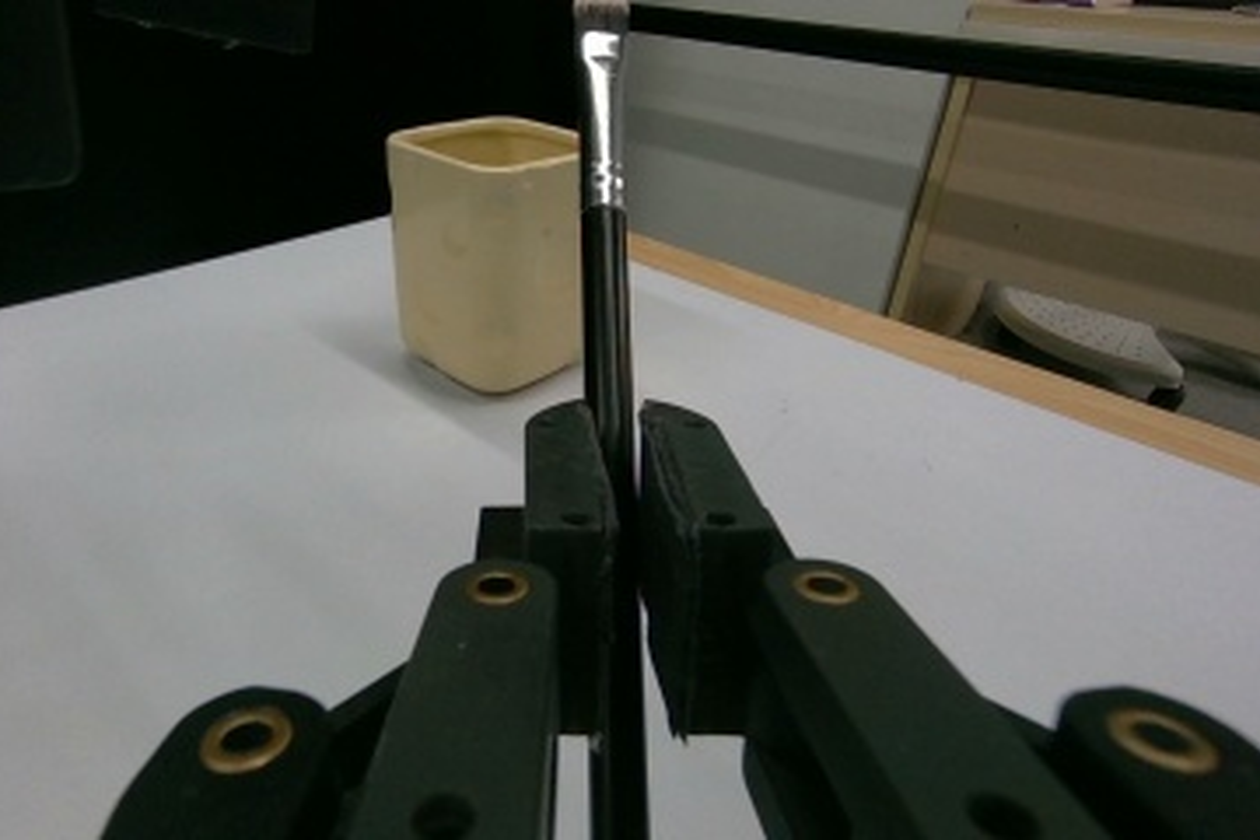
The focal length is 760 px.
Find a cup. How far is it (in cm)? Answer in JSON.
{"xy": [491, 246], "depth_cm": 31.7}
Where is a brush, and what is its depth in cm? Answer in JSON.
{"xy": [603, 229], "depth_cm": 10.0}
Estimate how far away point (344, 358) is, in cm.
39.1
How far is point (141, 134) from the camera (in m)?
0.845
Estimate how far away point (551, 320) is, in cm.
35.5
